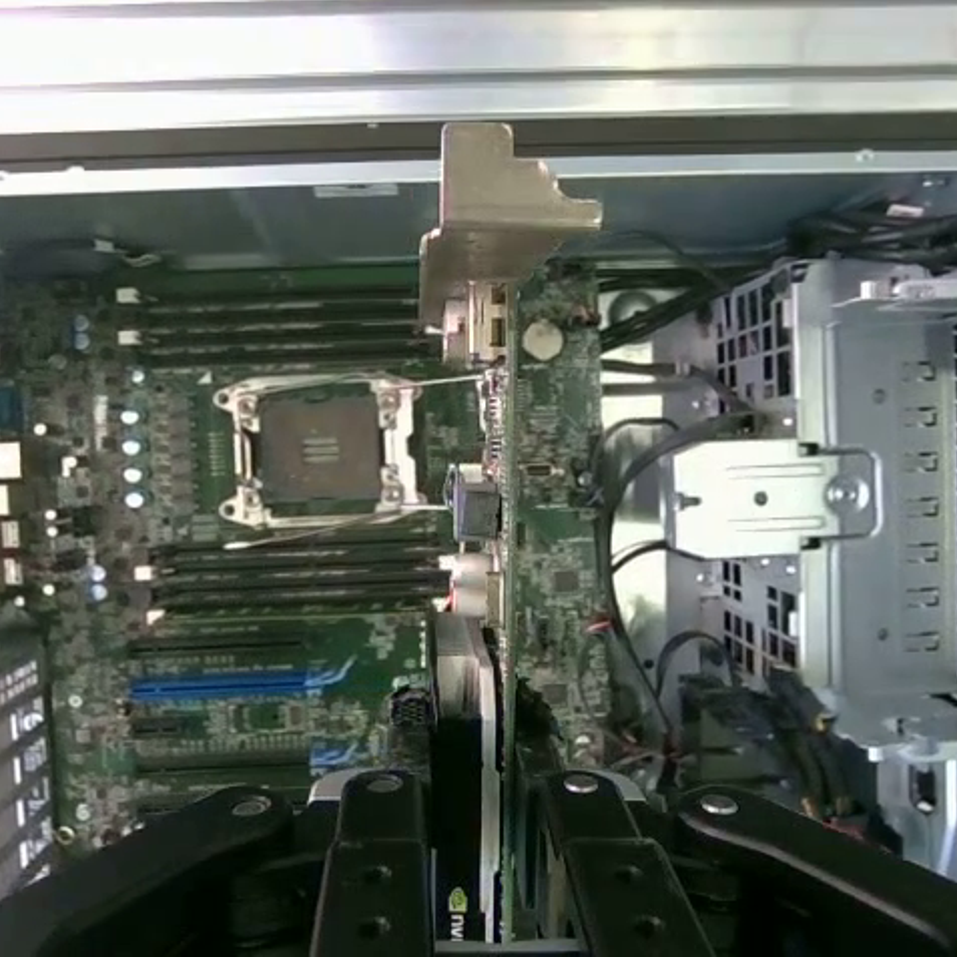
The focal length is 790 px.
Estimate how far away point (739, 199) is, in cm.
29.2
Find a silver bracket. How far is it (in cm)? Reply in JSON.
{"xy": [743, 496], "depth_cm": 32.4}
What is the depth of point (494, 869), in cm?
12.9
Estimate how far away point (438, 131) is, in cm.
24.6
